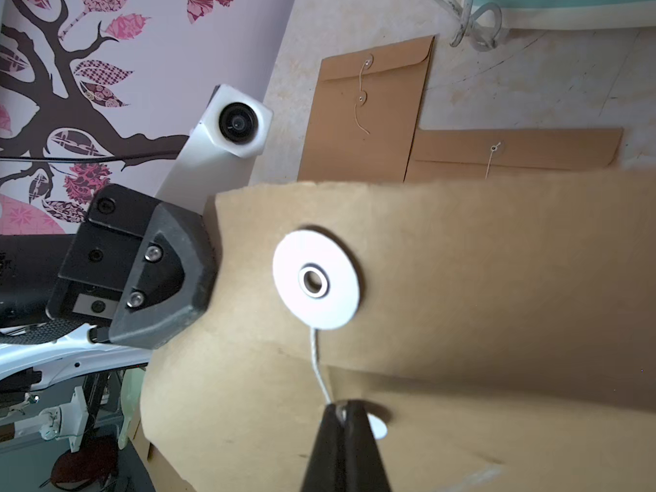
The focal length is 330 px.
excess range of pixel 103,105 relative to pixel 97,227: 46.9 centimeters
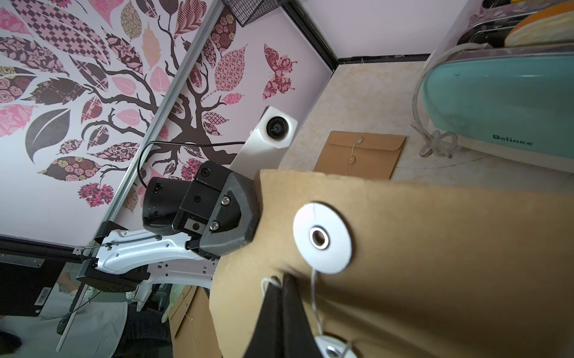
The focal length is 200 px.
excess range of the teal toaster at 497,101 relative to pixel 236,312: 12.4 centimeters
